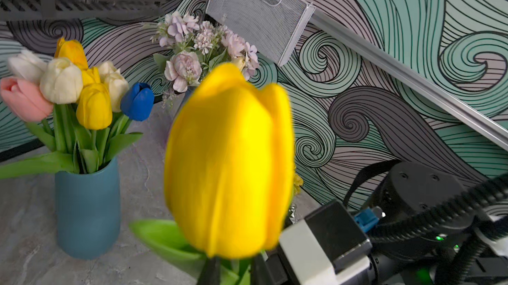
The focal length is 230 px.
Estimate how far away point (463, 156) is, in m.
0.553
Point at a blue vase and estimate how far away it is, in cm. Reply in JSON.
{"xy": [88, 209], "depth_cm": 32.9}
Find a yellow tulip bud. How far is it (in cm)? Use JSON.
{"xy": [74, 46], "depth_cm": 26.0}
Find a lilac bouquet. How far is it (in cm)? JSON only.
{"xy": [205, 44], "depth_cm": 48.5}
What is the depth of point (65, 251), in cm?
40.0
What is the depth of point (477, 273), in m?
0.199
